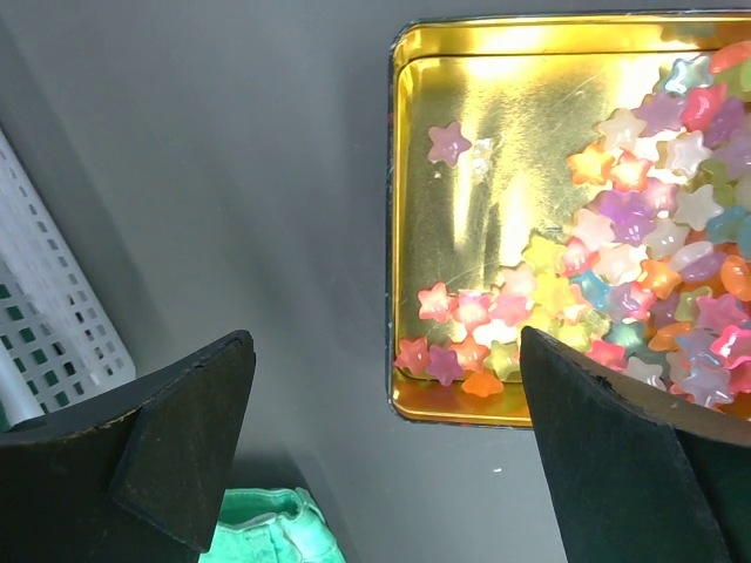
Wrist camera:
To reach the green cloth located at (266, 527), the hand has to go left.
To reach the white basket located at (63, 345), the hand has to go left.
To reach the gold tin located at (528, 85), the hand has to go right.
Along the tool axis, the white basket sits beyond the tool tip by 3.3 cm.
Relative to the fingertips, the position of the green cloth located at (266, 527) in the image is lower.
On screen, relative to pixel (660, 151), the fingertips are lower.
